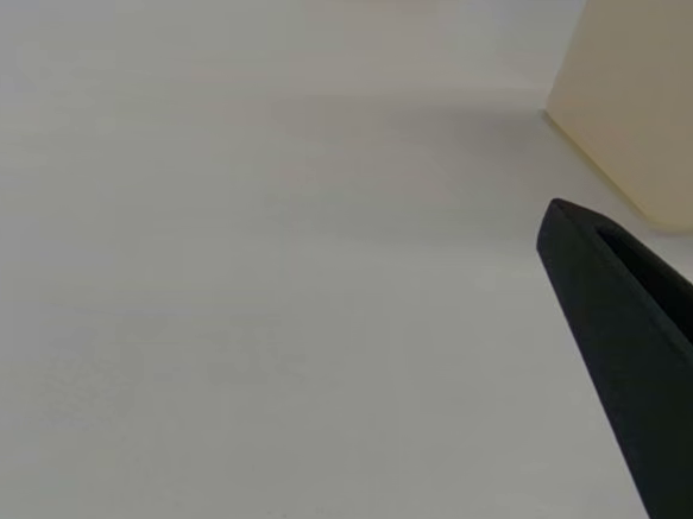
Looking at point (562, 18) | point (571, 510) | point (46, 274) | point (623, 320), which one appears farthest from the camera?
point (562, 18)

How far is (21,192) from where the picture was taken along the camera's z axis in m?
0.26

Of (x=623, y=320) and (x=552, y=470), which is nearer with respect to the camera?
(x=623, y=320)

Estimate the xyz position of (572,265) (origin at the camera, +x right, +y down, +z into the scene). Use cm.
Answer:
(3.2, 0.1, 12.0)

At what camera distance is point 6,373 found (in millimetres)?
198

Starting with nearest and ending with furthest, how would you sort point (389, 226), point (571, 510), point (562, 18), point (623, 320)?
point (623, 320) → point (571, 510) → point (389, 226) → point (562, 18)

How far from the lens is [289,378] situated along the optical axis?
21.9 cm

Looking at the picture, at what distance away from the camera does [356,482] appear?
0.20 meters

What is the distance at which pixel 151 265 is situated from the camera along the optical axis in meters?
0.24

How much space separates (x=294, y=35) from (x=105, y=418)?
0.25 metres

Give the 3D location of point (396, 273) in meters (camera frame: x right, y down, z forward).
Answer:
(0.015, 0.005, 0.263)

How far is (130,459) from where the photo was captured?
0.19 meters

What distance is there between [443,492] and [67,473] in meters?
0.10

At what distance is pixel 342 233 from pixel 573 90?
5.26 inches

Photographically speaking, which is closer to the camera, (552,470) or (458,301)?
(552,470)

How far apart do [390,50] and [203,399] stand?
0.24 metres

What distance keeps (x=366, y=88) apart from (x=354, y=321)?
5.88 inches

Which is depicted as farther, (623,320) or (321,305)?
(321,305)

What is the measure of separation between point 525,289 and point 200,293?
109mm

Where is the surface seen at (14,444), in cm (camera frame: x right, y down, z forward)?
(-8.3, 4.7, 18.2)

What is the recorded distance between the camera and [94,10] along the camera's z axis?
1.212ft

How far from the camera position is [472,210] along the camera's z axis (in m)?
0.30

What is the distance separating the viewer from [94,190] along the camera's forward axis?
0.26 meters
